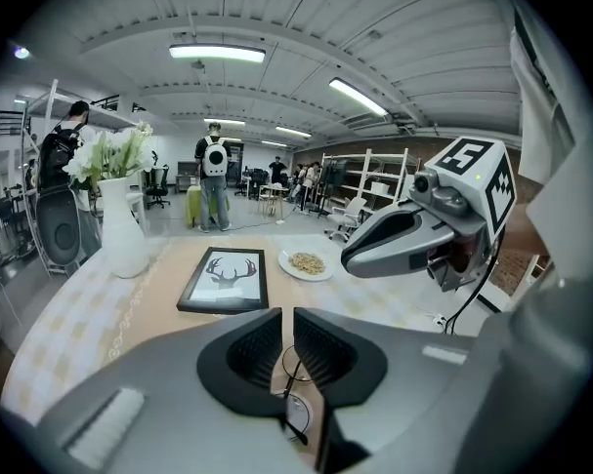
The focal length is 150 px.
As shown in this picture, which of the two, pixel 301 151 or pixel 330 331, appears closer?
pixel 330 331

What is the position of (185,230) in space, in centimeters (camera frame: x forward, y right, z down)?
(210.2, -188.9, -10.7)

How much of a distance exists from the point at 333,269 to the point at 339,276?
24 millimetres

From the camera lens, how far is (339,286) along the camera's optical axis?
32.9cm

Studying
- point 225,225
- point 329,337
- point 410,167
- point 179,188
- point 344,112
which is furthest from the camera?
point 179,188

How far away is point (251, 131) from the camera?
4.60m

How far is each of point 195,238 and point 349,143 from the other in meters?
5.28

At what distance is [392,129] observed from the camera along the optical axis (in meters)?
2.73

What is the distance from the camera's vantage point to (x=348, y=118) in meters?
3.15

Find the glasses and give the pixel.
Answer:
(293, 385)

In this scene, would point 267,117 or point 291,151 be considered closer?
point 267,117

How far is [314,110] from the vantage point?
3.04m

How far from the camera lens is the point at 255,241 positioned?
0.46 metres

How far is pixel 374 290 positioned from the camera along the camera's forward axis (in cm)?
33.0

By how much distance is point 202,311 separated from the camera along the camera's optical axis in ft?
0.65

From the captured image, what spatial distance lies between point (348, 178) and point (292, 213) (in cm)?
189.0

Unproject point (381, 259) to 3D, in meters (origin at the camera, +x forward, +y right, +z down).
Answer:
(0.121, 0.076, 0.020)

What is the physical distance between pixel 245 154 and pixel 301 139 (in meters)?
2.21
